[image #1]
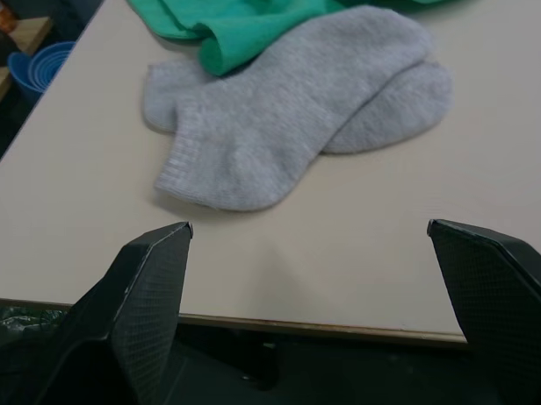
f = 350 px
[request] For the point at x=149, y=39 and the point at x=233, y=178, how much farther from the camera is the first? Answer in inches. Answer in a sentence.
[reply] The difference in camera distance, the point at x=149, y=39 minus the point at x=233, y=178, is 5.6 in.
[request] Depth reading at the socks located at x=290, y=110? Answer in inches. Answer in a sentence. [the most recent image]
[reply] From where the picture was taken, the socks located at x=290, y=110 are about 7.1 in away.
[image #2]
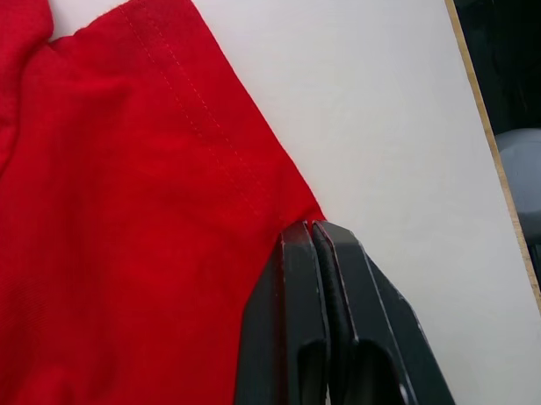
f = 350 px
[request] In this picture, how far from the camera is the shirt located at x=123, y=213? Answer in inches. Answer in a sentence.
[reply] As far as I can tell, the shirt located at x=123, y=213 is 3.8 in from the camera.
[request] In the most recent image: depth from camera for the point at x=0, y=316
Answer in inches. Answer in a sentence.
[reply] The distance between the lens and the point at x=0, y=316 is 3.2 in.
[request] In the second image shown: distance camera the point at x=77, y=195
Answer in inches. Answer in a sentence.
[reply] From the lens, the point at x=77, y=195 is about 3.8 in away.
